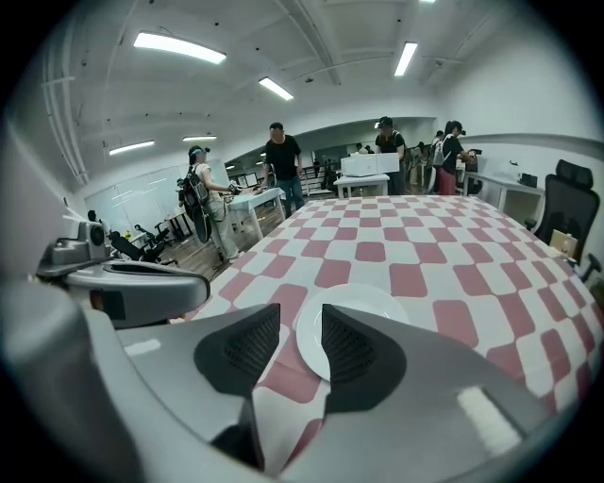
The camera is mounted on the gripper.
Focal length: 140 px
Query: Compare the spot at pixel (232, 124) with the plate at pixel (363, 305): which one is closer to the camera?
Result: The plate at pixel (363, 305)
Query: Can you estimate how far the plate at pixel (363, 305) is from the spot at pixel (279, 190)? Don't use digits.
Result: Two hundred twenty-eight centimetres
Query: Estimate depth: the spot at pixel (343, 184). Don't use digits.
Result: One hundred forty-six centimetres
Query: the depth at the spot at pixel (368, 266)? Don't use digits.
Result: Twenty-eight centimetres
Query: How much further from the camera does the spot at pixel (195, 249) appear to be than the spot at pixel (329, 218)? Don't use digits.
Result: Two hundred eighteen centimetres
Query: Which one is more in the foreground, the spot at pixel (411, 124) or the spot at pixel (279, 190)?
Result: The spot at pixel (279, 190)
